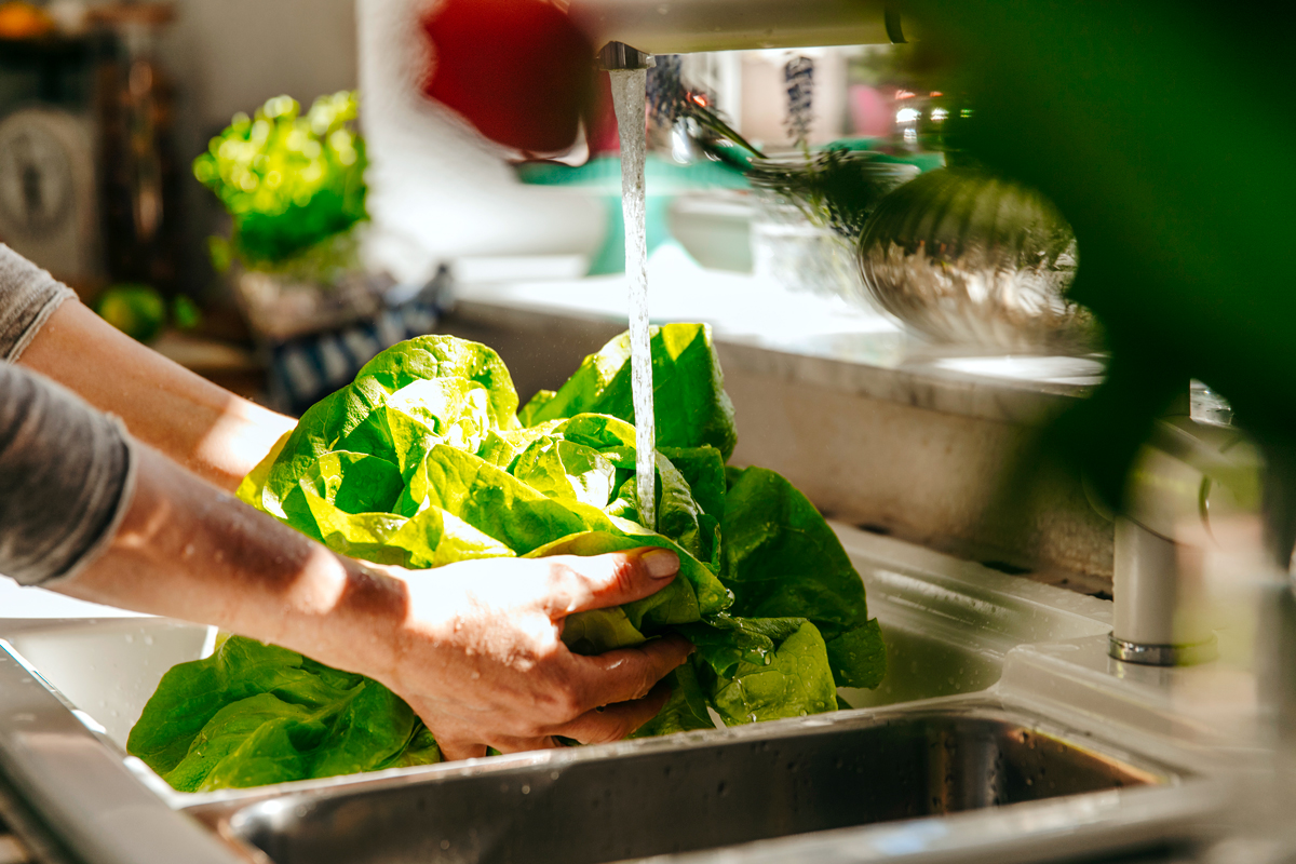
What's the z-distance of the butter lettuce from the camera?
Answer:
About 90.6 centimeters.
